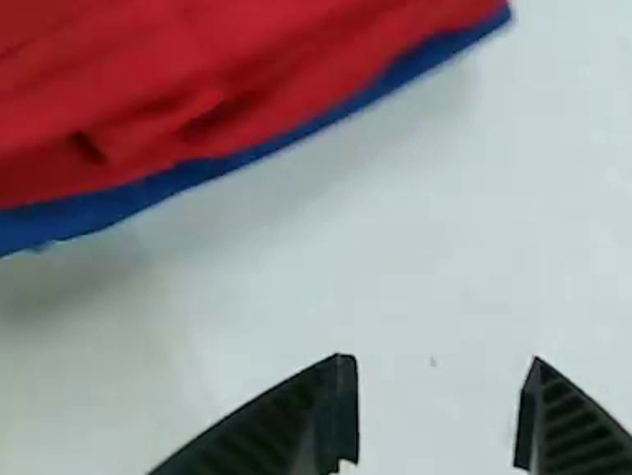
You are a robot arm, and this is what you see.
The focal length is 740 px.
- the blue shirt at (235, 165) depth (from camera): 18 centimetres
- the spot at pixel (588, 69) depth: 21 centimetres
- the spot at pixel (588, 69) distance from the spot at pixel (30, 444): 19 centimetres
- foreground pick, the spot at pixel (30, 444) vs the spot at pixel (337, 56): the spot at pixel (337, 56)
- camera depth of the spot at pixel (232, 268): 21 centimetres
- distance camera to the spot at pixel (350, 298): 21 centimetres
